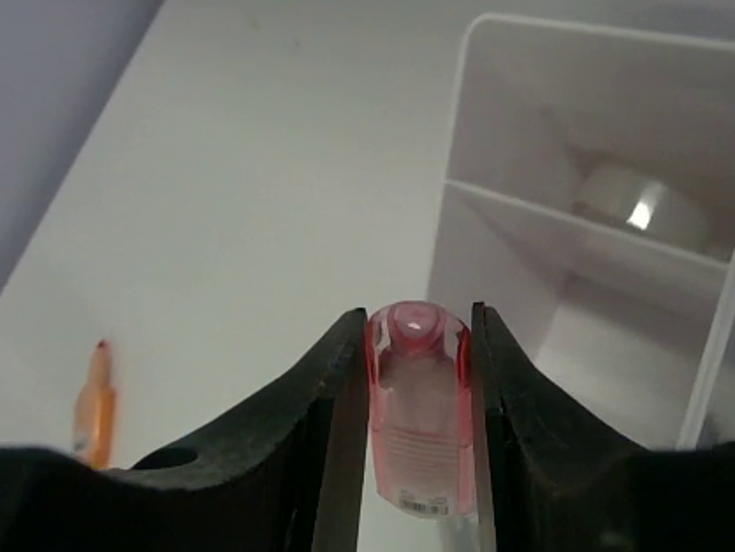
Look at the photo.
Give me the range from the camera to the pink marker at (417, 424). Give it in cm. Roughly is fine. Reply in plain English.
In camera coordinates, the pink marker at (417, 424) has a depth of 16 cm.
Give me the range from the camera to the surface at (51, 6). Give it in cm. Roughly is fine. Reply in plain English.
In camera coordinates, the surface at (51, 6) has a depth of 55 cm.
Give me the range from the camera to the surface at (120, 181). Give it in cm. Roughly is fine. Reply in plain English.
In camera coordinates, the surface at (120, 181) has a depth of 54 cm.
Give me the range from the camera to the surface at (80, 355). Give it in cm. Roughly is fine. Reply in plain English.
In camera coordinates, the surface at (80, 355) has a depth of 51 cm.
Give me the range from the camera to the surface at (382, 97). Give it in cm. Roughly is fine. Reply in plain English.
In camera coordinates, the surface at (382, 97) has a depth of 40 cm.
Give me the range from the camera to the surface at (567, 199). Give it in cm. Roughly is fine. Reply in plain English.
In camera coordinates, the surface at (567, 199) has a depth of 27 cm.
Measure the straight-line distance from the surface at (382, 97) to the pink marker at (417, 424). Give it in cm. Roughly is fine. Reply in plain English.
The direct distance between the surface at (382, 97) and the pink marker at (417, 424) works out to 28 cm.
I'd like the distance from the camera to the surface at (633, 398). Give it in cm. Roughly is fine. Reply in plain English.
The camera sees the surface at (633, 398) at a depth of 27 cm.
